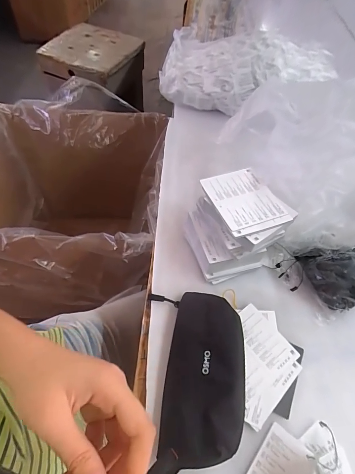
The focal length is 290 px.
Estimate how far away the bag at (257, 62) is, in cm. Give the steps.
Endpoints: (161, 69), (338, 77)
True size ~ 42.1 cm
Apparent size = sqrt((338 - 161)**2 + (77 - 69)**2) = 177 px
Distance = focal length * true size / apparent size = 290 * 42.1 / 177 = 69.0 cm
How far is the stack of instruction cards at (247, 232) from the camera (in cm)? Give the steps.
Endpoints: (279, 198), (205, 280)
True size ~ 16.4 cm
Apparent size = sqrt((279 - 205)**2 + (280 - 198)**2) = 110 px
Distance = focal length * true size / apparent size = 290 * 16.4 / 110 = 43.2 cm
